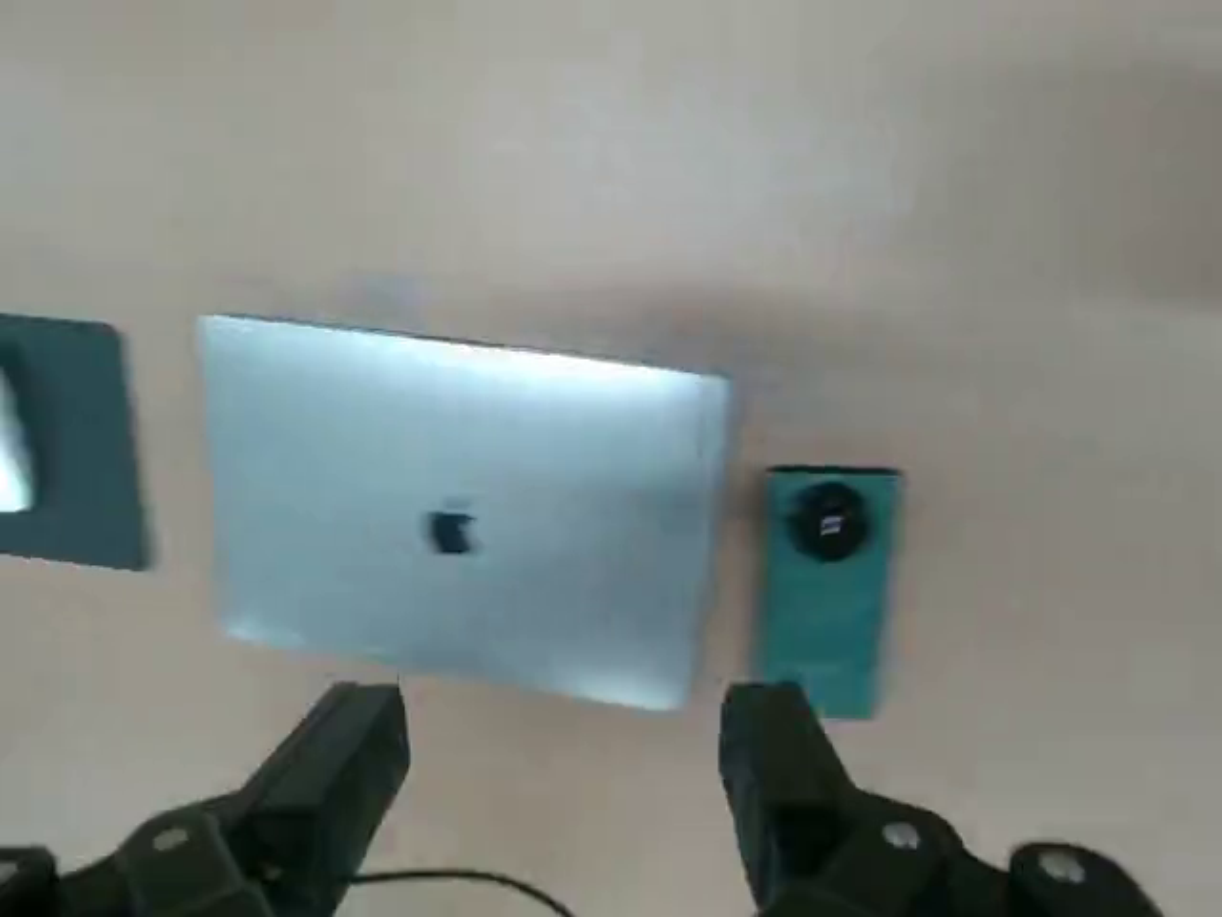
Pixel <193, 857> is 13.3in above the table.
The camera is 15.8in above the table.
